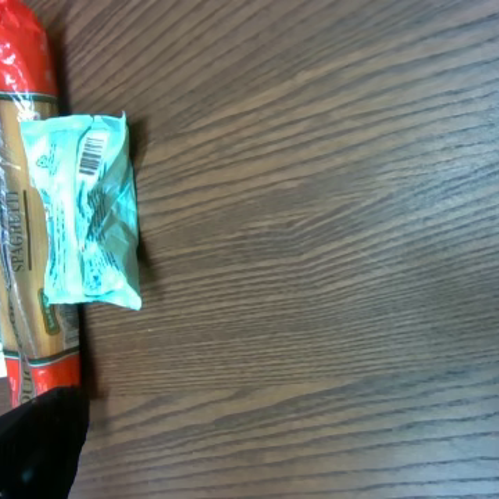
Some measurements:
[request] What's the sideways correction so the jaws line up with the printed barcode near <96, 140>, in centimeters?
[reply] To line the gripper up with the printed barcode near <96, 140>, it needs to move 12.7 cm left.
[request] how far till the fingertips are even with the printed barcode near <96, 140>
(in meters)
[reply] The axial distance from the jaws to the printed barcode near <96, 140> is 0.207 m.
